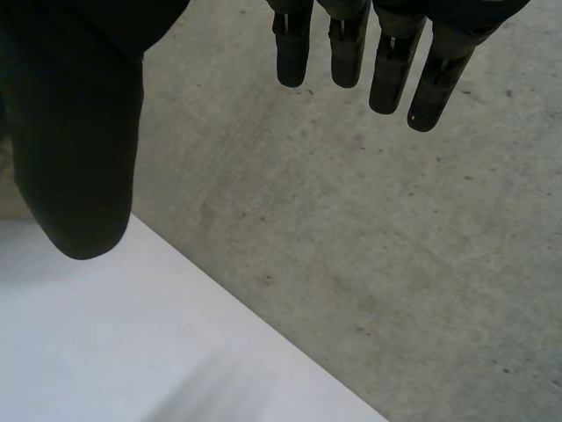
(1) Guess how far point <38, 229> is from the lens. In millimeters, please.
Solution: Looks like 523 millimeters.
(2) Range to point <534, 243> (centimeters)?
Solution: Point <534, 243> sits about 57.2 centimeters away.
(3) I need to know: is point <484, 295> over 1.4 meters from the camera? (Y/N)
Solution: N.
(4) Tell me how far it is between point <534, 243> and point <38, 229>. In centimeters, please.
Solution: ~79.6 centimeters
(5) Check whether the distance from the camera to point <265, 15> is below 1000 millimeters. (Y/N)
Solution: Y.
